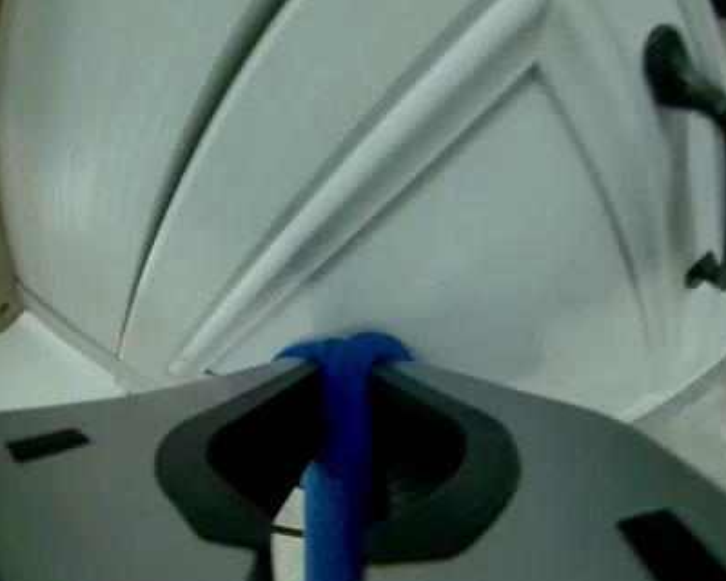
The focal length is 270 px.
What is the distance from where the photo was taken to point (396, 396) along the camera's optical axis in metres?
0.088

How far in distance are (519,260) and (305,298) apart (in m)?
0.075

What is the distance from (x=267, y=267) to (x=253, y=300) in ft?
0.067

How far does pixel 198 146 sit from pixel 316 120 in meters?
0.033

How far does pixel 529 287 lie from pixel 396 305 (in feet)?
0.161

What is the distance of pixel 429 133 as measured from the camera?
5.6 centimetres

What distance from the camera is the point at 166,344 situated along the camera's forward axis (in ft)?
0.430

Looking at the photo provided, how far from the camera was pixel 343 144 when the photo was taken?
0.058 meters

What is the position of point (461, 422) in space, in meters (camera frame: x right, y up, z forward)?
(0.024, -0.032, 0.065)

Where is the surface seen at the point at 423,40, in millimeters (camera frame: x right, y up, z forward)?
(14, 50, 41)

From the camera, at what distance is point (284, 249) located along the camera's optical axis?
0.081 metres

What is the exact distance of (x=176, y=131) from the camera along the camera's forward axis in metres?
0.053

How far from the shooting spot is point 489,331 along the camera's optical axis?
112 mm

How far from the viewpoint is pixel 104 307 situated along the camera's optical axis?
11.3 cm

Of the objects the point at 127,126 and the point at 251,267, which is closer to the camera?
the point at 127,126

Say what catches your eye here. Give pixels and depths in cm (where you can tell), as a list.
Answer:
- blue cloth [340, 483]
- white cabinet door [489, 149]: 5.9 cm

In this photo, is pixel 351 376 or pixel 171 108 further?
pixel 351 376
